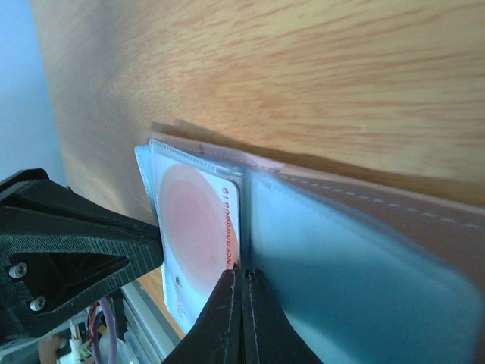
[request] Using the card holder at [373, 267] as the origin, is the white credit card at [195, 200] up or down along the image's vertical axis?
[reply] up
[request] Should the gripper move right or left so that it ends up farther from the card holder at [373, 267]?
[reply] left
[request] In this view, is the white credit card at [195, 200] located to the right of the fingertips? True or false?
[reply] false
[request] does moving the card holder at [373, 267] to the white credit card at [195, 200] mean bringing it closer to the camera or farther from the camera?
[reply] farther
